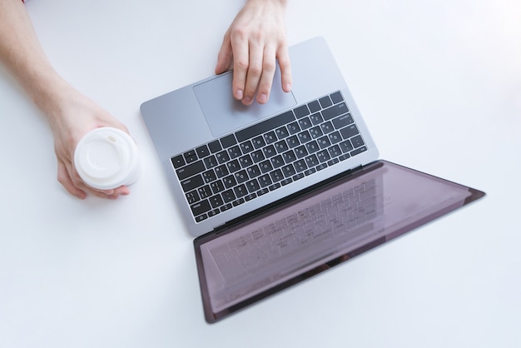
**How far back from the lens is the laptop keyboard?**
83.9 cm

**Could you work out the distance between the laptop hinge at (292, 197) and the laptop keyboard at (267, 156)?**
6.5 cm

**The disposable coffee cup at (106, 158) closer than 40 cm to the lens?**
No

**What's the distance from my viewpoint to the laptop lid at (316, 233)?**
75.1 cm

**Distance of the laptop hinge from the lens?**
83.7 cm

